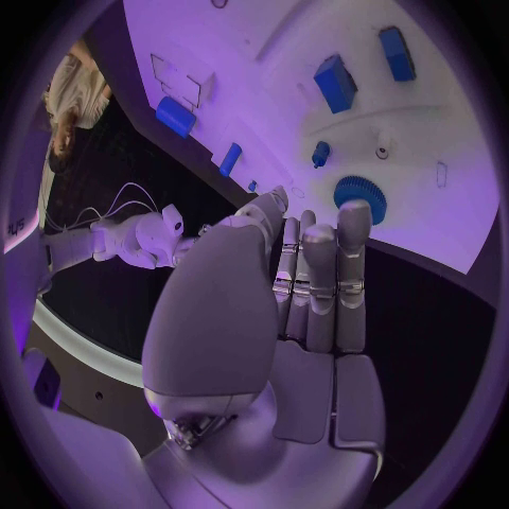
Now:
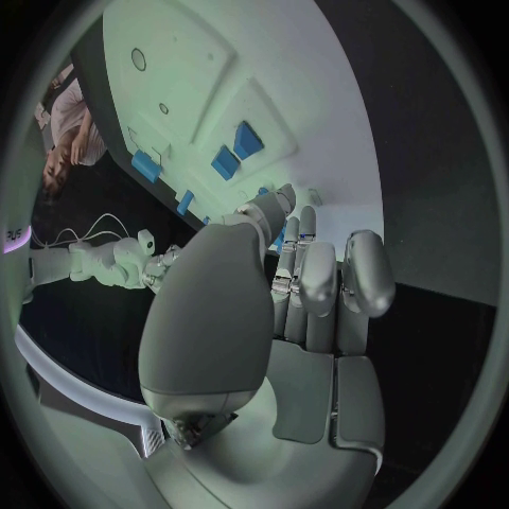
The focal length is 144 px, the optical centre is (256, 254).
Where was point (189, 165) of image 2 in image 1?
[241, 105]
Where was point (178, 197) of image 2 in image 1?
[216, 159]
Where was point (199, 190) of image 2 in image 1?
[251, 142]
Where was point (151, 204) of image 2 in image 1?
[179, 173]
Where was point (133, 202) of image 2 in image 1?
[159, 172]
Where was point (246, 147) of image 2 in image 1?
[402, 65]
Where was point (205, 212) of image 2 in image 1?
[253, 175]
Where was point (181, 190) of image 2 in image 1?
[224, 145]
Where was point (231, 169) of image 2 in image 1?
[346, 96]
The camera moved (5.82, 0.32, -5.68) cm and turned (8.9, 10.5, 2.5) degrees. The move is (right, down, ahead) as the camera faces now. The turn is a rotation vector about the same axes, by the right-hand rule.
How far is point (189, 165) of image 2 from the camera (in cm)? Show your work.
Match in image 1: (241, 105)
Lens distortion: too large to triangulate
Depth by eye ≈ 18.8 cm
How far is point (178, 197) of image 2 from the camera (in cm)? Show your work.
Match in image 1: (216, 159)
Lens distortion: too large to triangulate
Depth by eye ≈ 30.8 cm
